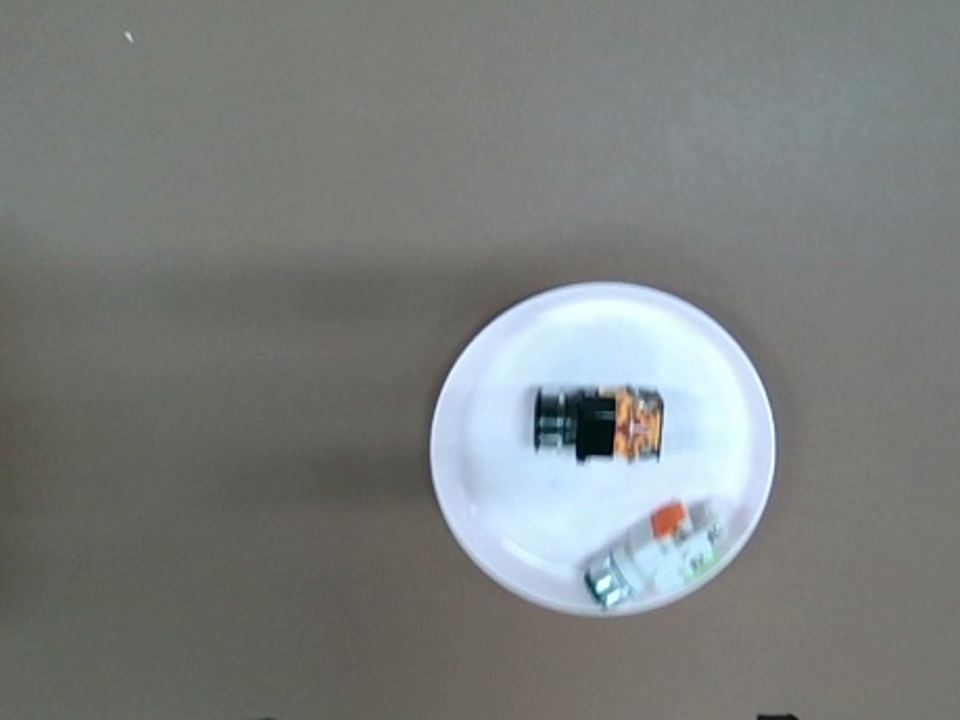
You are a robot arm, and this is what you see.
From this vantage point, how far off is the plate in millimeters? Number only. 454
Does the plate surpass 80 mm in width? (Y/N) Y
